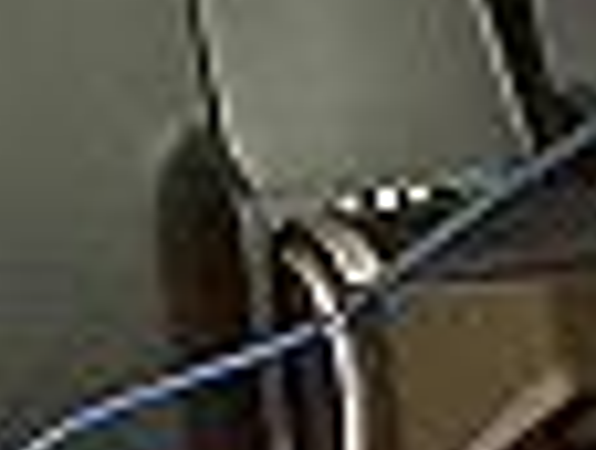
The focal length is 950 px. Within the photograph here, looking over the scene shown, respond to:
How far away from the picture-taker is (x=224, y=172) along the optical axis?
0.404 meters

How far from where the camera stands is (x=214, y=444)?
0.399m

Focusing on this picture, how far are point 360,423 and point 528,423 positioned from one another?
0.072 m

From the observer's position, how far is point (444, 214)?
0.388m

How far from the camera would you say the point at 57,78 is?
0.418 meters

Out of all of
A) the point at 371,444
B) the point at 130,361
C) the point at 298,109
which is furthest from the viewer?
the point at 298,109

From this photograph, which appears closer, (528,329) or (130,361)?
(528,329)

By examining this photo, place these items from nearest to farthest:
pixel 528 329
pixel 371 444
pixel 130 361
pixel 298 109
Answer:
pixel 528 329, pixel 371 444, pixel 130 361, pixel 298 109

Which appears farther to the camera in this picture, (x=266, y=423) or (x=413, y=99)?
(x=413, y=99)

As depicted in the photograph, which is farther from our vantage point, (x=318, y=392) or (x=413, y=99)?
(x=413, y=99)

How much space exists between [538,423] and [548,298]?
0.045 meters

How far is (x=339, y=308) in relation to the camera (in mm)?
350

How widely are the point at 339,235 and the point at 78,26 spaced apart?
0.519ft

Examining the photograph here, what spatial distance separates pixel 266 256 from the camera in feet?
1.264

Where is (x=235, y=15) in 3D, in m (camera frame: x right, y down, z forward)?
(-0.033, -0.108, 0.483)

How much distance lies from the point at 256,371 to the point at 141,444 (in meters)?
0.055

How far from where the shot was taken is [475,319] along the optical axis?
30.7cm

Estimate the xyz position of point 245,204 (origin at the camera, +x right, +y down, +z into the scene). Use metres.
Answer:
(-0.022, -0.009, 0.388)

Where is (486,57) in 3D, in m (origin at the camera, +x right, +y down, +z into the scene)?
(0.107, -0.095, 0.535)

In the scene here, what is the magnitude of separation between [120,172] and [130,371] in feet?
0.282

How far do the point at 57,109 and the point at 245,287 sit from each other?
114 mm

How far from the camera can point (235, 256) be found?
421 millimetres

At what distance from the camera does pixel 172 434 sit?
1.303 feet
